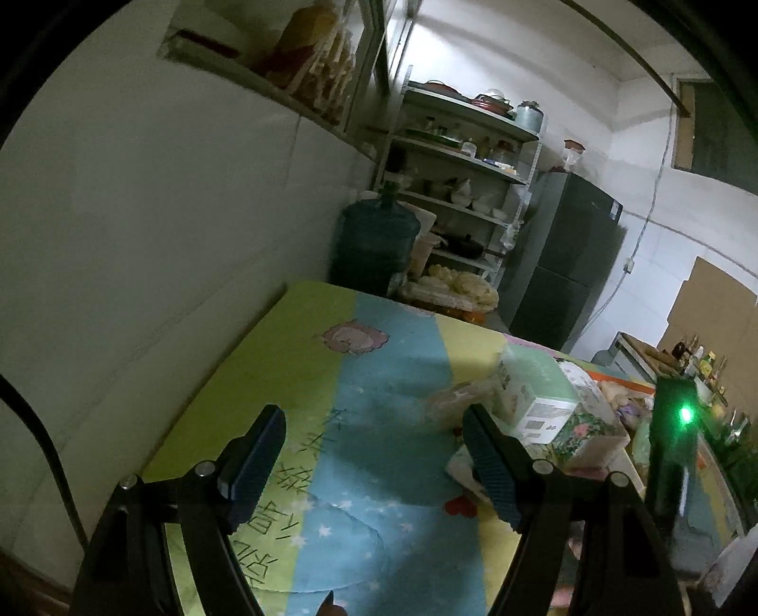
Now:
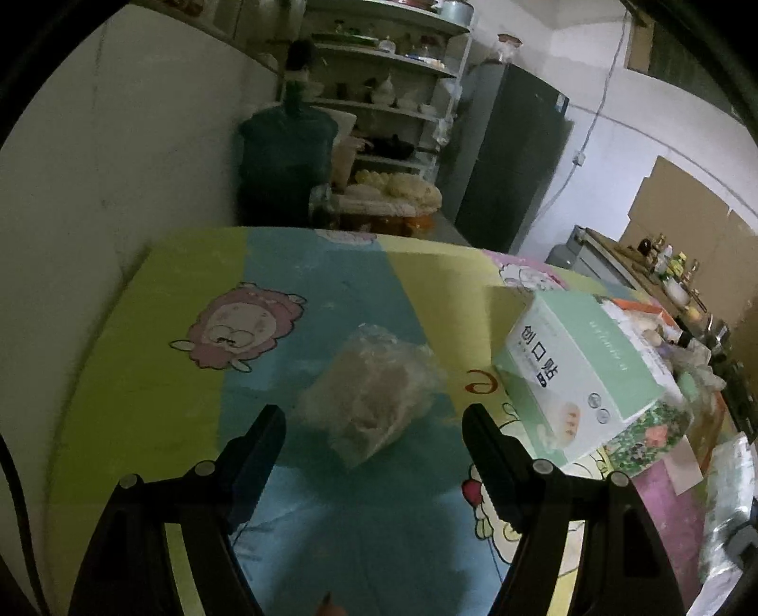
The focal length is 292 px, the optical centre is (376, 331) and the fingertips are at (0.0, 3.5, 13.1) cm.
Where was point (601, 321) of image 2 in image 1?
[547, 366]
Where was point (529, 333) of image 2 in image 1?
[503, 370]
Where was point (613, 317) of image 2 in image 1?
[563, 368]
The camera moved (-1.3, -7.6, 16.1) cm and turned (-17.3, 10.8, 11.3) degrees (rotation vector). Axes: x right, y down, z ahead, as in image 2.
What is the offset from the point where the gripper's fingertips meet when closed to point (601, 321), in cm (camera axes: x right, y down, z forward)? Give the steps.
Match in image 1: (547, 366)
Lens distortion: too large to triangulate
Depth by eye ~ 13.9 cm
Right of the camera ~ 13.8 cm
Down from the camera ~ -0.6 cm
From the fingertips = (right, down, depth) - fingertips = (13.8, -0.6, 13.9) - (0.0, 3.5, 13.1) = (13.8, -4.1, 0.8) cm
If I closed now, would that point be between the fingertips? no
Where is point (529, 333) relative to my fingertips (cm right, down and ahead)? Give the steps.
Match in image 1: (503, 370)
Lens distortion: significant, but it mostly cancels in the depth
With the camera's turn undone = (503, 370) rotated by (17.3, -10.8, -11.3) degrees = (440, 262)
Disparity in x = 440 - 529 = -89 px
Pixels from centre = 440 - 376 = 64 px
Depth = (focal length * move right - pixels from centre * move ahead) / disparity = (292 * (-1.3) - 64 * 16.1) / (-89) = (-379.6 - 1030.4) / (-89) = -1410 / (-89) = 15.8 cm
Right of the camera ~ 9.2 cm
Down from the camera ~ 0.1 cm
From the fingertips = (right, down, depth) - fingertips = (9.2, 0.1, 15.8) - (0.0, 3.5, 13.1) = (9.2, -3.4, 2.7) cm
If I closed now, would that point be between the fingertips? no
